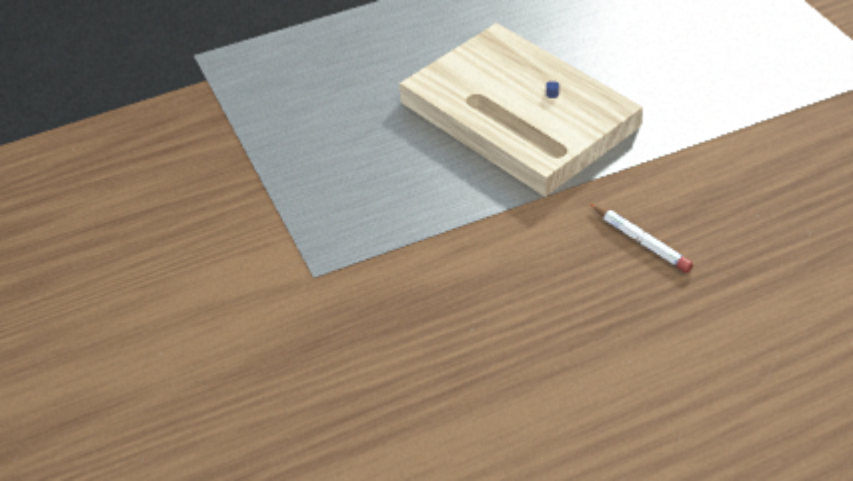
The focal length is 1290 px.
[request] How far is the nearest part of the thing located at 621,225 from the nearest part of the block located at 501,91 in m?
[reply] 0.03
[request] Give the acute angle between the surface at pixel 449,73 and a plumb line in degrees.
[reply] 90
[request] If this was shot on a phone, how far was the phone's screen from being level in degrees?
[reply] 44
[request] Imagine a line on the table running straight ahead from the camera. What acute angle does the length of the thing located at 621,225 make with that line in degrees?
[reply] 42
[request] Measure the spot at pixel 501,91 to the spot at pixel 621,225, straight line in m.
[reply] 0.16
